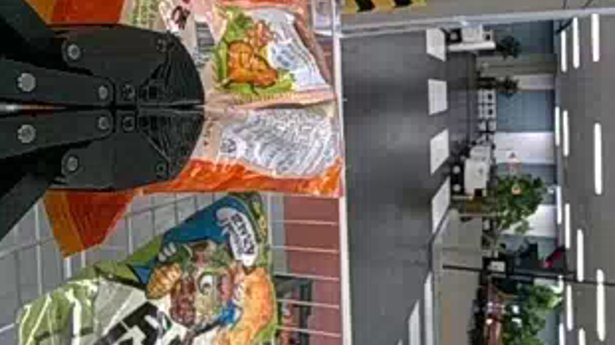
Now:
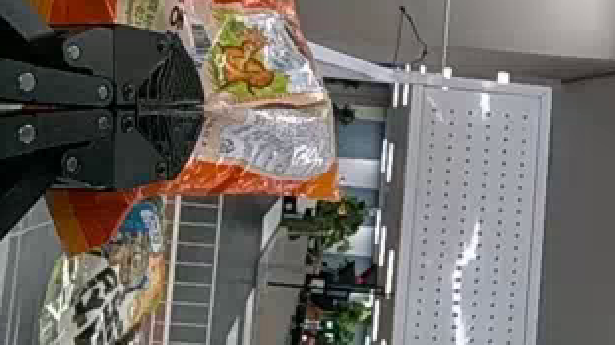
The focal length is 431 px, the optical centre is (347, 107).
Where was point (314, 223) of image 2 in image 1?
[486, 203]
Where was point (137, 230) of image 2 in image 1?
[208, 240]
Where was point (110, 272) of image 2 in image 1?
[150, 312]
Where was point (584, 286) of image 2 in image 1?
out of view
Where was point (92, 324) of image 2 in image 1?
out of view
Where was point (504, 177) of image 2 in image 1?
out of view
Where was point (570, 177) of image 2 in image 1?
out of view
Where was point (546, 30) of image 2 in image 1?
out of view
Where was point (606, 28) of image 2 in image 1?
out of view
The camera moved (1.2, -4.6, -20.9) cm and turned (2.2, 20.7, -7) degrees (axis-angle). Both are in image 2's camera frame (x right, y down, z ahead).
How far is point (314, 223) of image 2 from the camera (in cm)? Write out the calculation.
In image 1: (486, 203)
Lens distortion: small
With the camera's turn undone = (486, 203) rotated by (-2.2, -20.7, 7) degrees = (313, 223)
Parallax in x = 313 - 314 = -1 px, too small to triangulate
Depth by eye ≈ 884.2 cm
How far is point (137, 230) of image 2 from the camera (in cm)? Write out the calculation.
In image 1: (208, 240)
Lens distortion: small
With the camera's turn undone = (208, 240) rotated by (-2.2, -20.7, 7) degrees = (-22, 258)
Parallax in x = -22 - 137 = -159 px
Pixels from centre = -22 - 347 = -369 px
Depth = (focal length * move right - pixels from centre * move ahead) / parallax = (431 * 1.2 - (-369) * (-20.9)) / (-159) = (517.2 - 7712.1) / (-159) = -7194.9 / (-159) = 45.3 cm
